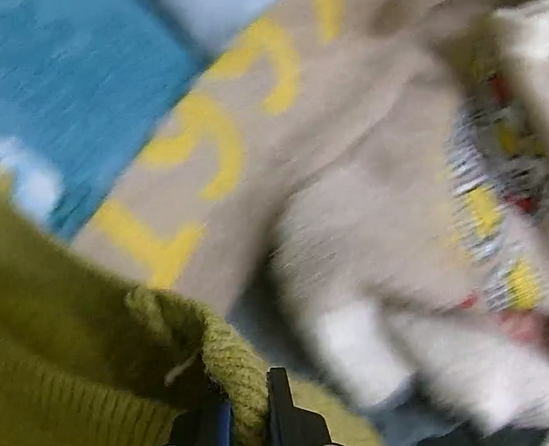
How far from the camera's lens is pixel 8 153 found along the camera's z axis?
0.207 meters

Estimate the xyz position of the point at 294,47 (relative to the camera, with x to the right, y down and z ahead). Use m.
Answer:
(0.013, -0.108, 0.226)

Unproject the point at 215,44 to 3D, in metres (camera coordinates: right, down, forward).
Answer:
(-0.036, -0.119, 0.241)

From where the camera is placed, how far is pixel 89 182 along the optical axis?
218 mm

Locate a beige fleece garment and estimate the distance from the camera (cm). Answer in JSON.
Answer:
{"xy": [374, 146], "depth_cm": 21.5}

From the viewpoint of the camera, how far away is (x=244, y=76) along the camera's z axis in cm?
22.4

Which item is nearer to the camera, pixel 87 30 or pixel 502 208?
pixel 502 208

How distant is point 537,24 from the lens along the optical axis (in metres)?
0.189

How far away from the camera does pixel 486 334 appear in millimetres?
177

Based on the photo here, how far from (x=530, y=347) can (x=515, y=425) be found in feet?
0.176

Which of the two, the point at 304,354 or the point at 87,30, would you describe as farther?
the point at 87,30

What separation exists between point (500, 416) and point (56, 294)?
0.758 feet

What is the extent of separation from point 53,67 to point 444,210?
10.73 inches

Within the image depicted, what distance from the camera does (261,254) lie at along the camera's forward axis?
0.206m

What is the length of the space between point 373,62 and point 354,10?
0.037 meters

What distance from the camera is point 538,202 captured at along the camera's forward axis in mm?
194

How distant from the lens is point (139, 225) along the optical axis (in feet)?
0.638

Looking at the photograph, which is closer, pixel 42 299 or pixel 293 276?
pixel 42 299
